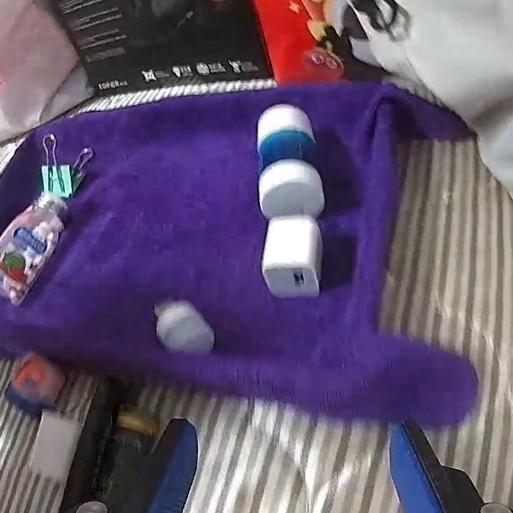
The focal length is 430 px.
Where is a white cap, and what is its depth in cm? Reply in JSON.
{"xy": [291, 189], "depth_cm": 22.2}
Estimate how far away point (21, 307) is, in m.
0.262
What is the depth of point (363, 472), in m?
0.178
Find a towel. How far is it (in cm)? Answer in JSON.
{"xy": [163, 217], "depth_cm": 27.3}
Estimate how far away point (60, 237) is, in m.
0.286
